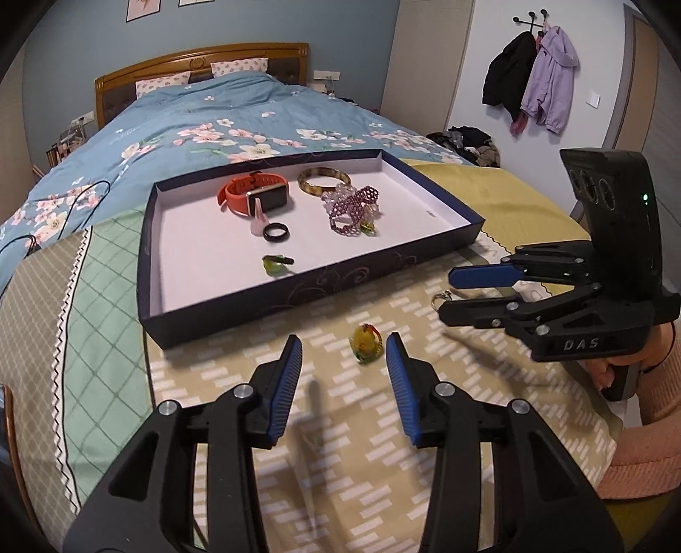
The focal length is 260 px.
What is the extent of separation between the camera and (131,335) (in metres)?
0.130

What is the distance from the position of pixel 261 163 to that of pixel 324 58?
2326 mm

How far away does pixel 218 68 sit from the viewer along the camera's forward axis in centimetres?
130.9

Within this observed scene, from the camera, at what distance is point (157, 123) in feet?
2.099

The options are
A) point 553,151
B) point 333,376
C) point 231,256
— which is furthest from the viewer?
point 553,151

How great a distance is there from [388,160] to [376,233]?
0.508 ft

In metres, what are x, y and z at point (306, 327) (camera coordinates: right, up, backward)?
(-0.023, -0.034, -0.162)

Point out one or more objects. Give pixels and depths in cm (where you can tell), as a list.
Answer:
- yellow-green ring (365, 343)
- patterned cloth (383, 426): 12.2 cm

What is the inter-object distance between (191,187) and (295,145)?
456 millimetres

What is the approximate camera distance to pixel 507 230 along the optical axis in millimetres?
295

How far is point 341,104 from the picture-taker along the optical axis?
3.814 feet

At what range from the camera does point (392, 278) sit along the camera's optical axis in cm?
20.3

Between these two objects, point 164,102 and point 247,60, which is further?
point 247,60

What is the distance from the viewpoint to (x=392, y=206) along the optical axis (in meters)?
0.283

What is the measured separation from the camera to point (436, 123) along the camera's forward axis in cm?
181.4

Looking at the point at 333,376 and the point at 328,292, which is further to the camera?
the point at 328,292

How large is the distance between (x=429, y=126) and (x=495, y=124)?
0.656 m

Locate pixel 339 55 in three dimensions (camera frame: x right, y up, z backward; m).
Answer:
(-0.035, 1.983, -1.768)
